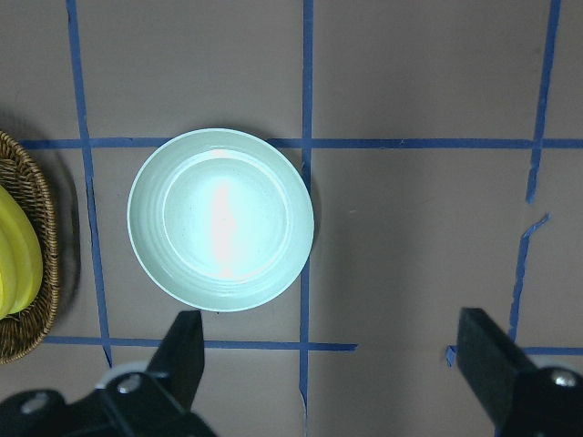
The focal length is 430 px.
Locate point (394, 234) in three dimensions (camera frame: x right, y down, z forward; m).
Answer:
(0.105, 0.019, 0.465)

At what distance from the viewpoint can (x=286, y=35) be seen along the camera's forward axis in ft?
1.395

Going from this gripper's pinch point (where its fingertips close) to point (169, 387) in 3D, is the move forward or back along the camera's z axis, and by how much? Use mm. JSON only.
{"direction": "back", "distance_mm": 49}

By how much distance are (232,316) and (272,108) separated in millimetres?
239

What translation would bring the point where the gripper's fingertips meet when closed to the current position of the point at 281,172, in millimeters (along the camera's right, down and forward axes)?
(-29, -85, 281)

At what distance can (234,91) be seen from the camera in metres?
0.439

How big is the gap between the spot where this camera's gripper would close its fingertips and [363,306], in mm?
339

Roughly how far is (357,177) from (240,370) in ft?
0.881

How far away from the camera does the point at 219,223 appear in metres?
0.464

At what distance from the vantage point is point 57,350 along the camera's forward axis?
1.688 ft

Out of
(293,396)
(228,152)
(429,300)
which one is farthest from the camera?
(293,396)

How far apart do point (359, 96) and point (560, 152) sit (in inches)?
8.53

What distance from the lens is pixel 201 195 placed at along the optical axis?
458 millimetres

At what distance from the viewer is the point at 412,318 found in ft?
1.596

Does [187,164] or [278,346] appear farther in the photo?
[278,346]

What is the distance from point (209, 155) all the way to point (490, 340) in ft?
1.213

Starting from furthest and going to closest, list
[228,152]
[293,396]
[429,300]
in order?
[293,396], [429,300], [228,152]

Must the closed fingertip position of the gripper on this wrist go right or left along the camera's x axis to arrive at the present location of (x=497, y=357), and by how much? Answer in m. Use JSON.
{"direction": "right", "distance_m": 0.043}

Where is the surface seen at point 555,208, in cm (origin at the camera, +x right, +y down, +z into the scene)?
(27.3, -1.0, 45.2)

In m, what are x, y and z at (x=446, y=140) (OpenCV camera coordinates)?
(0.153, -0.079, 0.441)

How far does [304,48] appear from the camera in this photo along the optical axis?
427 millimetres

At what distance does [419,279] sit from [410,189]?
0.103 metres

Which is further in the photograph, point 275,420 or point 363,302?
point 275,420

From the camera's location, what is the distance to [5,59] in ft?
1.446

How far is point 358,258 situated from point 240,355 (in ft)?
0.600

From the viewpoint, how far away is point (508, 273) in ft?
1.542
